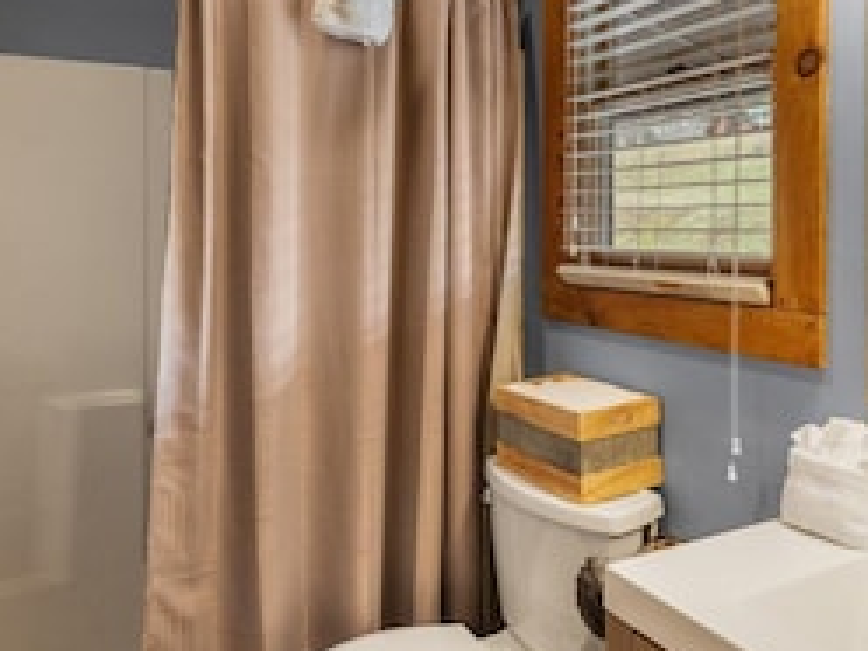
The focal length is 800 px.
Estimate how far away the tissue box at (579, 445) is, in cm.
159.5
